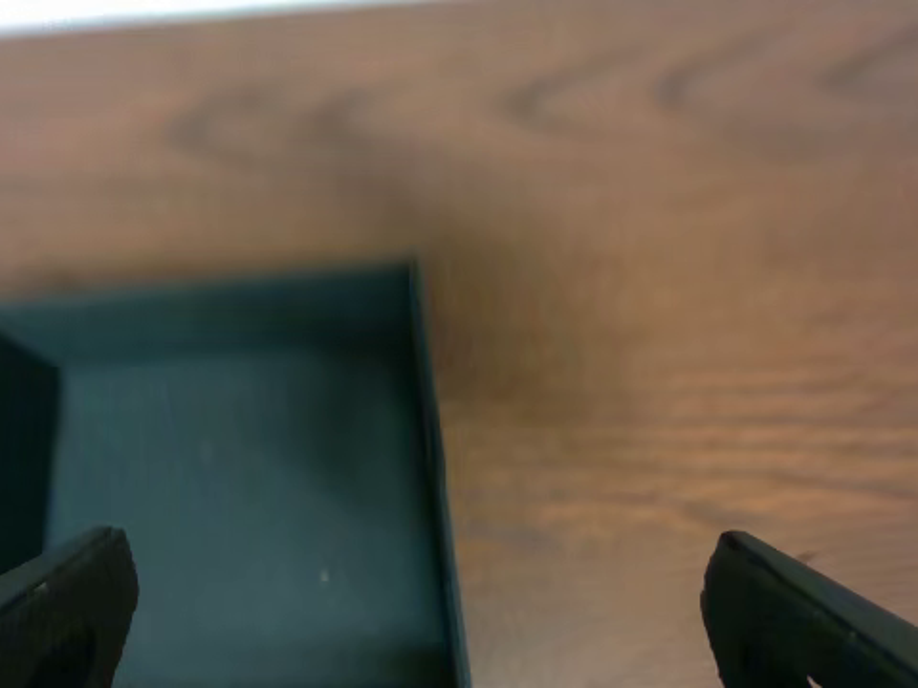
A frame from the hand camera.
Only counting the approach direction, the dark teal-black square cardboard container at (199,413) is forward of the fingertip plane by 182 millimeters.
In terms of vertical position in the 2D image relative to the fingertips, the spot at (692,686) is further down.
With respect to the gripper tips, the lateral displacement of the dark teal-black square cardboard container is 103 millimeters to the left.
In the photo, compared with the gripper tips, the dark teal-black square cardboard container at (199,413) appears higher.
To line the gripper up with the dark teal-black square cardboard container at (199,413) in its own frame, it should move 103 millimeters to the left and 88 millimeters down.
